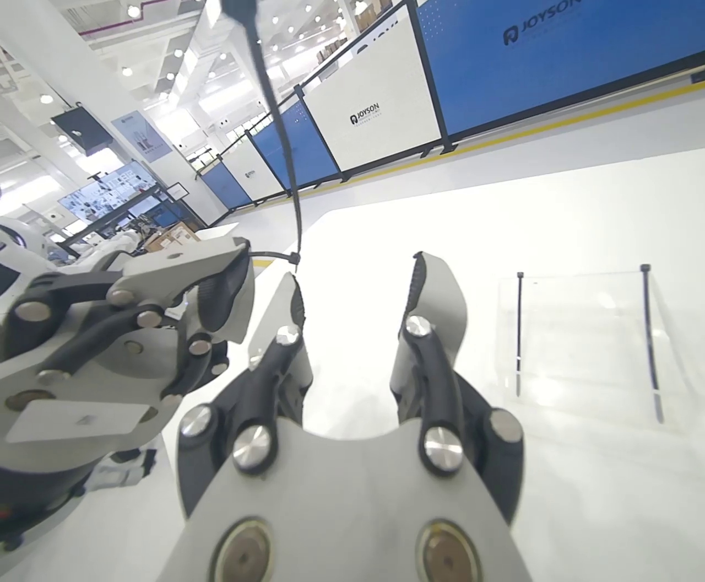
Query: Estimate the camera's range to the spot at (x=269, y=346). Roughly is fine.
Result: about 83 millimetres
Query: What's the distance to the spot at (x=616, y=451) from the camera position? Roughly is fine.
Result: about 147 millimetres
Query: How far into the scene is the spot at (x=388, y=328), counting from the camera? Roughly is fine.
Result: about 305 millimetres
Query: Which has more distance from the camera: the spot at (x=390, y=240) or the spot at (x=383, y=308)?
Result: the spot at (x=390, y=240)
Query: When you look at this picture and think about how far things are from the camera, which would you say is nearer, the spot at (x=280, y=229) or the spot at (x=529, y=415)?
Result: the spot at (x=529, y=415)
